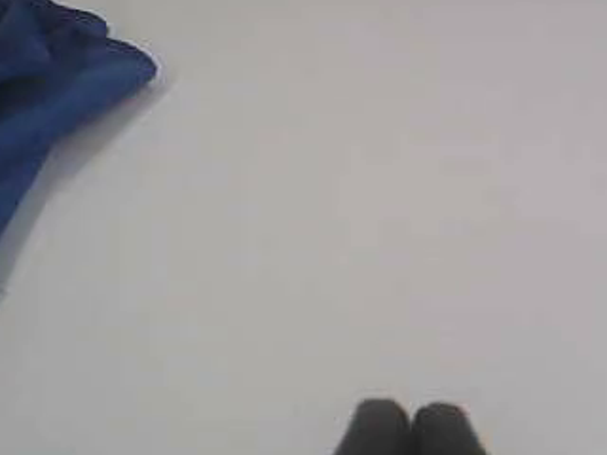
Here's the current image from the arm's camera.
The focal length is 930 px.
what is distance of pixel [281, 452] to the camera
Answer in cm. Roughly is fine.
31 cm, roughly.
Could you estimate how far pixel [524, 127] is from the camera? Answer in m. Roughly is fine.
Approximately 0.47 m.
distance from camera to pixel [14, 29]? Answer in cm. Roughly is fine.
The depth is 46 cm.
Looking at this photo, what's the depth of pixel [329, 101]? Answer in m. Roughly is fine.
0.49 m or so.
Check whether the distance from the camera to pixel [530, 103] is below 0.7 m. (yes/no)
Yes.
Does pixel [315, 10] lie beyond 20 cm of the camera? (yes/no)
Yes.
